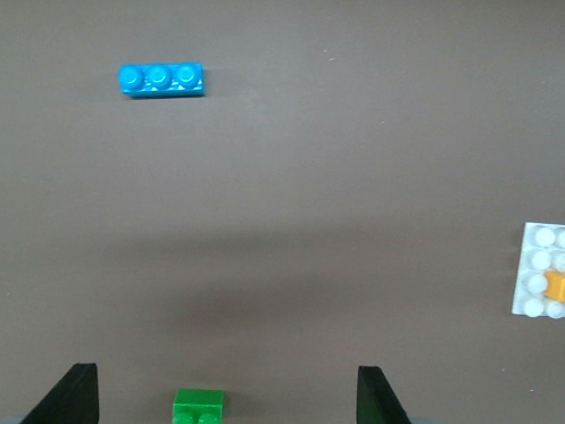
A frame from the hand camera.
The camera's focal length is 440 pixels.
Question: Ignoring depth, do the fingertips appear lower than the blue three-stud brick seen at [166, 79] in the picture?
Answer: yes

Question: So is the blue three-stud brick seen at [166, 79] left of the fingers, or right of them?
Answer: left

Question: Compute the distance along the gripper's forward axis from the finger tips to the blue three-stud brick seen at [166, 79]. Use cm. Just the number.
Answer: 35.5

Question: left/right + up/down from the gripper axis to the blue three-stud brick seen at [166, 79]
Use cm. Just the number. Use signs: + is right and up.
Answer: (-9.4, 18.1)

